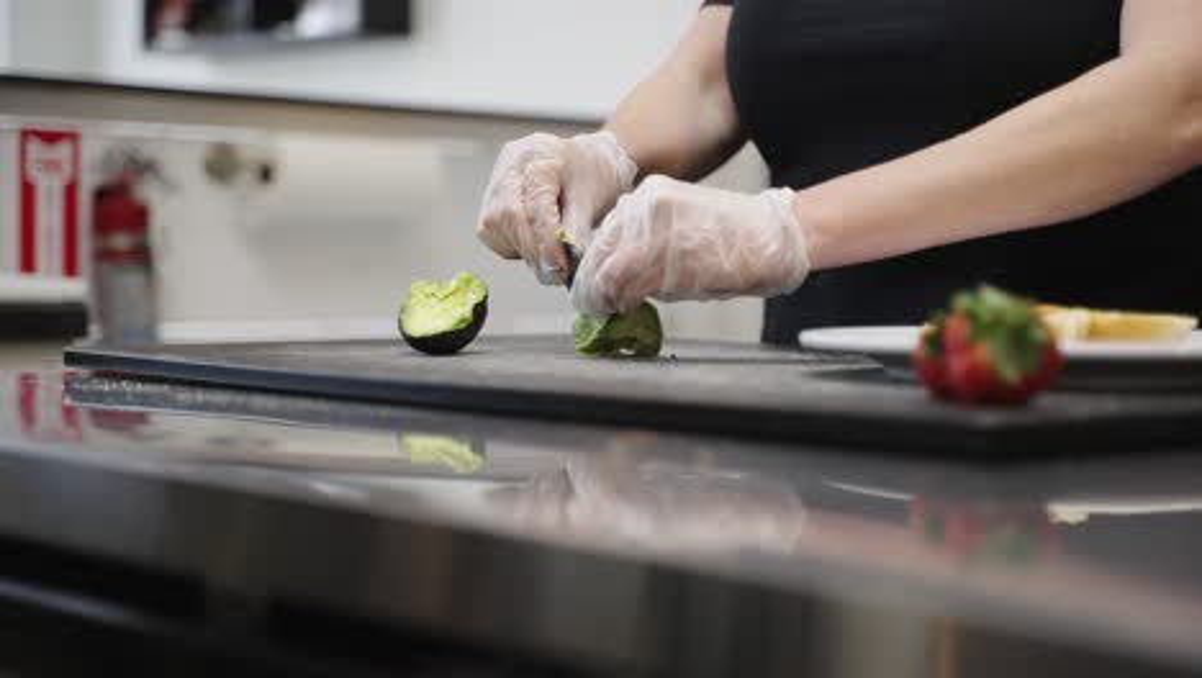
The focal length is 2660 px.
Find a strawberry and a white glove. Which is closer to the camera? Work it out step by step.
Strawberry: pixel (987, 350), depth ≈ 127.1 cm
White glove: pixel (692, 247), depth ≈ 171.0 cm
Depths: 127.1 < 171.0
Closer: strawberry
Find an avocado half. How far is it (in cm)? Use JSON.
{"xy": [620, 335], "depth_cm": 171.4}
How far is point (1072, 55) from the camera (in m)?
1.897
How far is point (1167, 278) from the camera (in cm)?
192.5
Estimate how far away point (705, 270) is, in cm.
172.7
